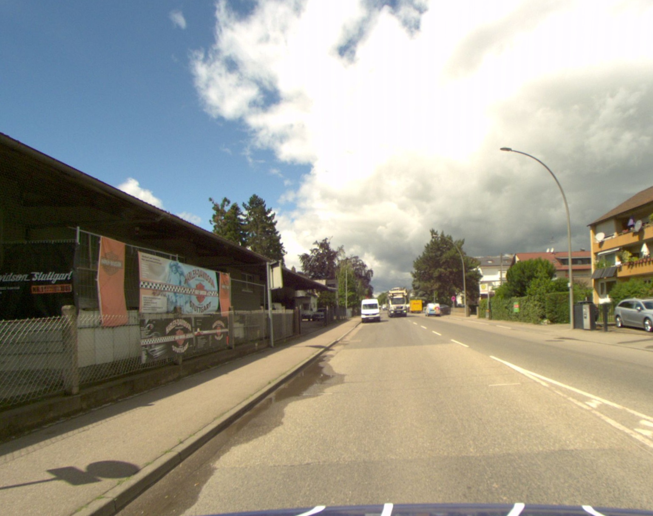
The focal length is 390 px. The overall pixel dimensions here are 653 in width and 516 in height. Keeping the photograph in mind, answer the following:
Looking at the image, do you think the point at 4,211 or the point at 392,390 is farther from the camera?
the point at 4,211

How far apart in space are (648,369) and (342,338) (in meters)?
15.5

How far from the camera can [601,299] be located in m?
34.6

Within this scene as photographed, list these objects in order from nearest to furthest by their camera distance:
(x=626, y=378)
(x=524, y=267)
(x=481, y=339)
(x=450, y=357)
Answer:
(x=626, y=378), (x=450, y=357), (x=481, y=339), (x=524, y=267)

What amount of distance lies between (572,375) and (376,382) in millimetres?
4341

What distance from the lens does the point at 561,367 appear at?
869cm

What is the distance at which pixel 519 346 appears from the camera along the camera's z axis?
13.4 meters

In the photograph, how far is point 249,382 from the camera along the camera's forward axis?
8754mm

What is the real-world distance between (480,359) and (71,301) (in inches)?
378

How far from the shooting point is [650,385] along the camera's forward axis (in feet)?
20.9

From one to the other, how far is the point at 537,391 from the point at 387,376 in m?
3.58

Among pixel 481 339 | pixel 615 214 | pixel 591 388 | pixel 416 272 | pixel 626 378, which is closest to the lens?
pixel 591 388

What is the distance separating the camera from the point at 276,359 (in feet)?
40.5

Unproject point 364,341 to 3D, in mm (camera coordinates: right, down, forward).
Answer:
(2109, 4326, 19614)

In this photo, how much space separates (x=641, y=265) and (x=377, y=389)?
32718mm

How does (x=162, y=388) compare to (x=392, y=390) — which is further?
(x=162, y=388)

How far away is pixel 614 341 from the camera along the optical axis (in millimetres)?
13424

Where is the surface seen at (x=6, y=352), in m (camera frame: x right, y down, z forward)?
(-5.51, 1.73, 7.69)

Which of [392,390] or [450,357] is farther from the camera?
[450,357]

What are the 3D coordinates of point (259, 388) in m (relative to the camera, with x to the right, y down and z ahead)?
(-1.34, 2.74, 8.13)

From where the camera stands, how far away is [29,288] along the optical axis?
7734 mm

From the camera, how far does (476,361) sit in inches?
404

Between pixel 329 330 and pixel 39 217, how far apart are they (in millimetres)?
18402
